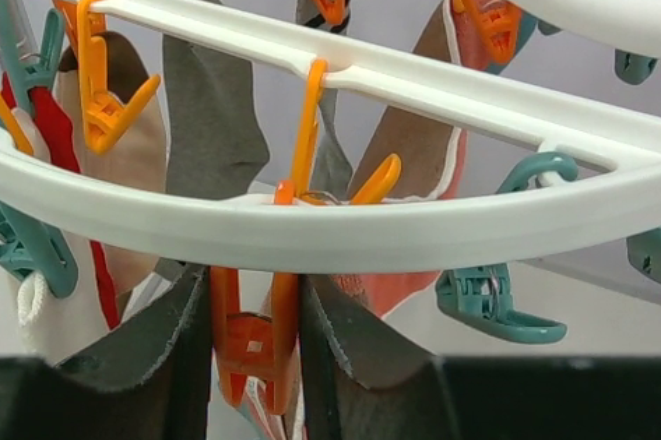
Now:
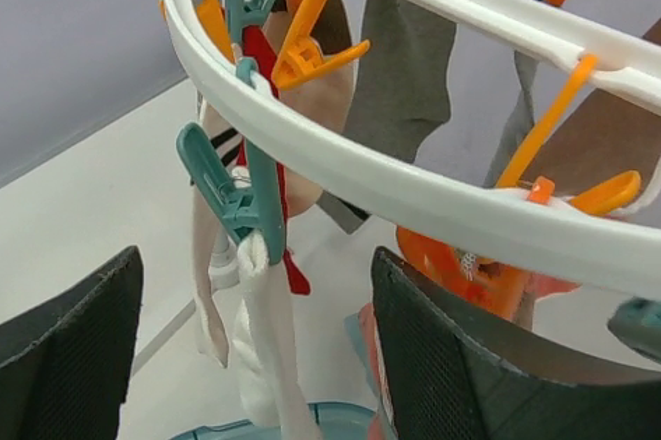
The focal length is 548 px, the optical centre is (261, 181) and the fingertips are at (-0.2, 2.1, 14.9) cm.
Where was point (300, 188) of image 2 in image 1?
[131, 257]
